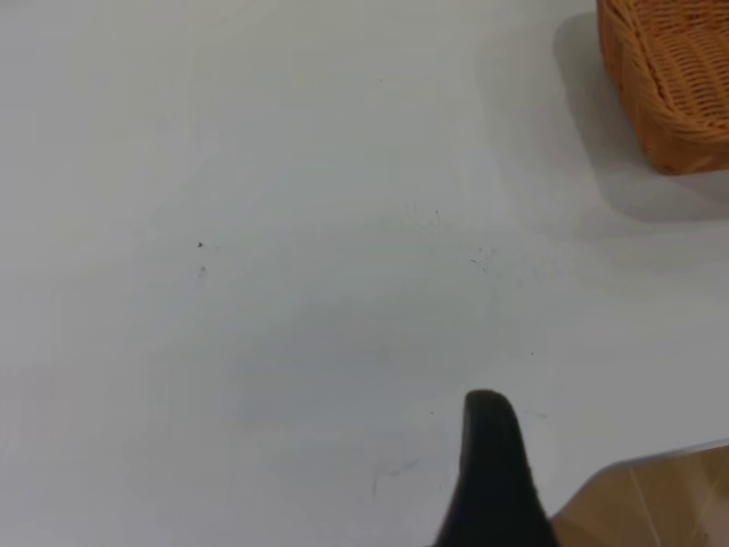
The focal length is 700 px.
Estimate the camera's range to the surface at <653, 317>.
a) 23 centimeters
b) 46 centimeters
b

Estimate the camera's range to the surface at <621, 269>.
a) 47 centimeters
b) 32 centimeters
a

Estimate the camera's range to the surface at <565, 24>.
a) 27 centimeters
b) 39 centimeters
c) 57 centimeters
c

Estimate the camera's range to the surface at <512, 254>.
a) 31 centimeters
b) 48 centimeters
b

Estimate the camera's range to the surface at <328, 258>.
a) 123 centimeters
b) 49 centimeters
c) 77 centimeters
b

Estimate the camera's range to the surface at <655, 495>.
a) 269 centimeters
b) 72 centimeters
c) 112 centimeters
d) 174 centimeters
c

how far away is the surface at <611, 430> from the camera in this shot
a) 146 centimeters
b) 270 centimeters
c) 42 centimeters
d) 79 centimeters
c

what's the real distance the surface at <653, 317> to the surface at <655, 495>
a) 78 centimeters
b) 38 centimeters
a

